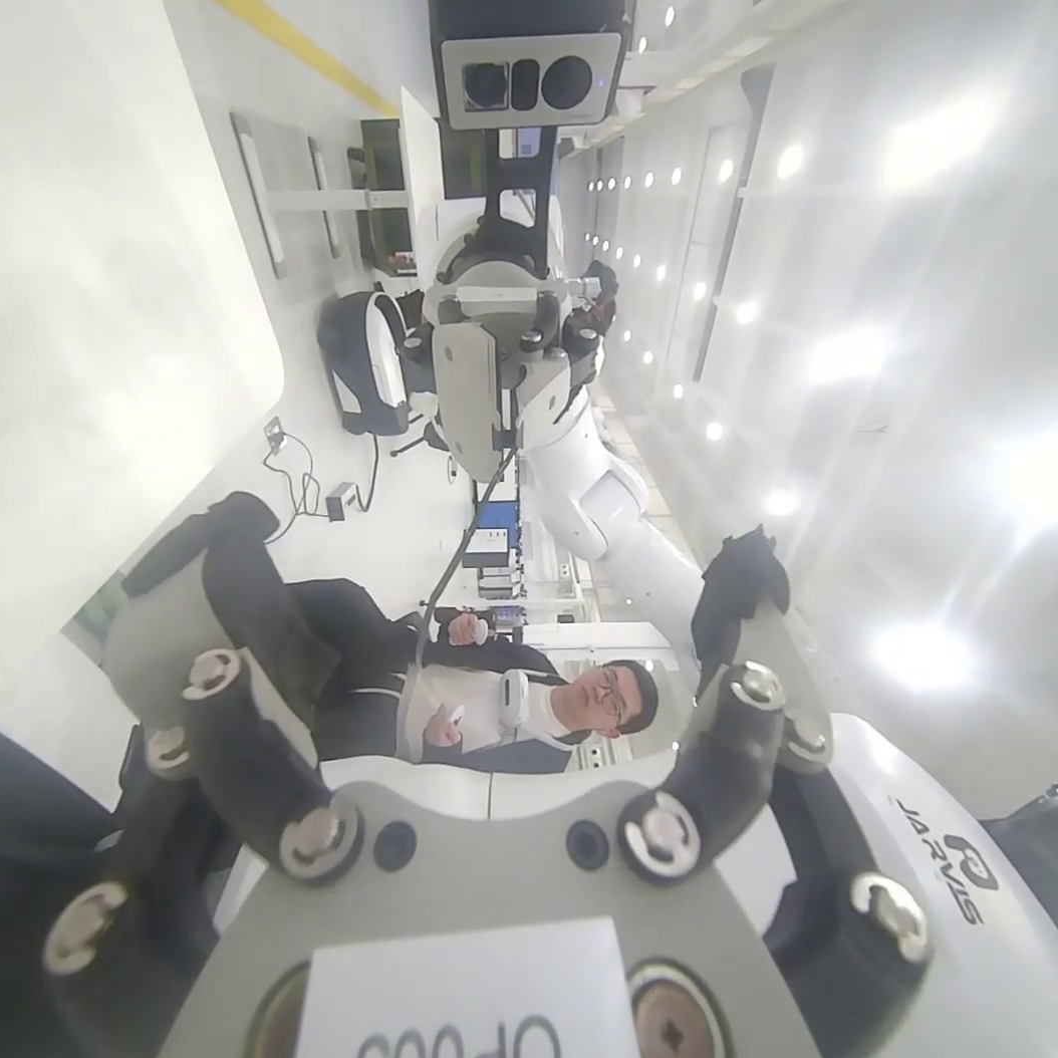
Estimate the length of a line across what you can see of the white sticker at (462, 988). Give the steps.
Real size ≈ 3.4 cm
Edge pixels: (308, 988), (626, 988)
Size in the image = 626 - 308 = 318 px
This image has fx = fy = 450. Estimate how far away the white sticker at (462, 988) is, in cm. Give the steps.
Distance from the camera = focal length × real size / size in the image = 450 × 3.4 / 318 = 4.8 cm
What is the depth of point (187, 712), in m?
0.068
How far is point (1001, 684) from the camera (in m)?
3.045
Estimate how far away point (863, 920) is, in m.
0.061
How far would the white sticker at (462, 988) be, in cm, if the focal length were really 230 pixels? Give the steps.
Distance from the camera = focal length × real size / size in the image = 230 × 3.4 / 318 = 2.5 cm
